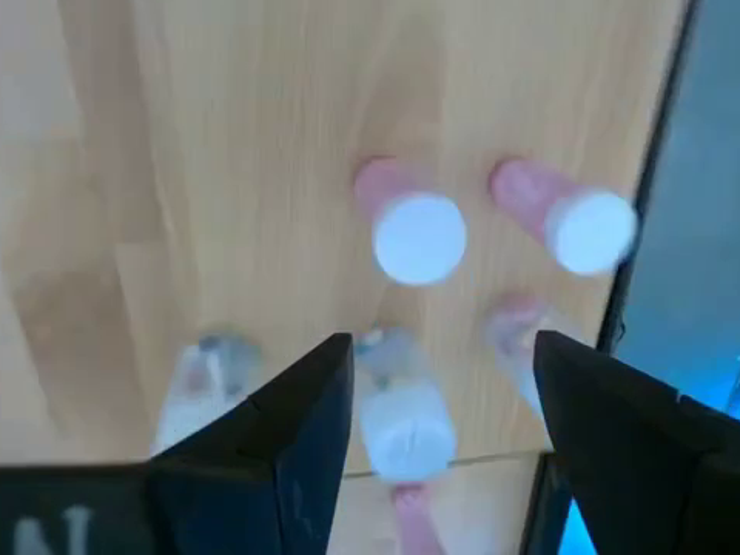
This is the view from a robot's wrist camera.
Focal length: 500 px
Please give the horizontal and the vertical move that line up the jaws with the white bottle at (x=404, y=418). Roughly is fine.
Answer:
1 centimetre to the left, 5 centimetres down.
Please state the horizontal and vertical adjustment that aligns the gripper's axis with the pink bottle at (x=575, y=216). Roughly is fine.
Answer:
4 centimetres to the right, 2 centimetres up.
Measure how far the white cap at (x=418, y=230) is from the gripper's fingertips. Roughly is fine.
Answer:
4 centimetres.
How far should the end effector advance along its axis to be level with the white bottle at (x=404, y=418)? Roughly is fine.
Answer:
4 centimetres.
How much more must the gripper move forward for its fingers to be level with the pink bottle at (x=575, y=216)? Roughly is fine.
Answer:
4 centimetres.
